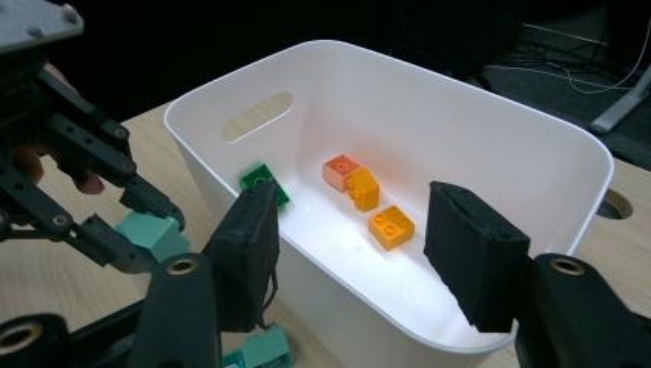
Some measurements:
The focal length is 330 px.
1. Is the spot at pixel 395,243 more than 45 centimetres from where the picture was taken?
nope
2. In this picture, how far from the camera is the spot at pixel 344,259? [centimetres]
31.3 centimetres from the camera.
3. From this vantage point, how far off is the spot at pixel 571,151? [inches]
It's 8.3 inches away.
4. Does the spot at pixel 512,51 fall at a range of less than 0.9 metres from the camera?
nope
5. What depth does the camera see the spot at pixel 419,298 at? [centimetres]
Estimated at 28.3 centimetres.
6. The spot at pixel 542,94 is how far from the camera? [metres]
Roughly 1.643 metres from the viewpoint.
